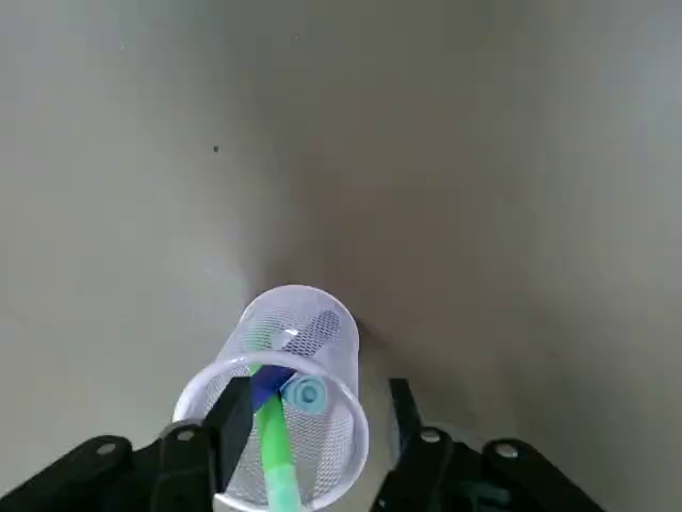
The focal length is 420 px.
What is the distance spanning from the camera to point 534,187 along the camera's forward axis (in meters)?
0.243

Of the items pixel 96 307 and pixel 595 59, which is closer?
pixel 595 59

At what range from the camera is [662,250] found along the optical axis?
9.90 inches

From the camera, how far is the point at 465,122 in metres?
0.233

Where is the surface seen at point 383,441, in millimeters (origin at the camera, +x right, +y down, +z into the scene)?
(29, 130, 300)

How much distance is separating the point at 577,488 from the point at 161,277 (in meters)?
0.247

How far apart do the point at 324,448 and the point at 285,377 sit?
0.040m

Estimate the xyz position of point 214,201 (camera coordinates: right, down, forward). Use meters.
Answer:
(-0.077, -0.037, 0.250)

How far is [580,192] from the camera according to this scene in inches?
9.56

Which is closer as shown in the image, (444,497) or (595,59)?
(444,497)

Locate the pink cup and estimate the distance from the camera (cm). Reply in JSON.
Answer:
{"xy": [293, 331], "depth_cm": 19.7}

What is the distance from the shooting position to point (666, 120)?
9.04 inches

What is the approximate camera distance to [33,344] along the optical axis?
0.926 feet

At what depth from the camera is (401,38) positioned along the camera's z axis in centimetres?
22.1

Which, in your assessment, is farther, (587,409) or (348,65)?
(587,409)

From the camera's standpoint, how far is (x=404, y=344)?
0.276 meters

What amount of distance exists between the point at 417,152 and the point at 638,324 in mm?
185

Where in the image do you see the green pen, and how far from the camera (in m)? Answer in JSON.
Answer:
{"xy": [274, 448], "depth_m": 0.207}

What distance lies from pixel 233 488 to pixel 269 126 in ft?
0.631
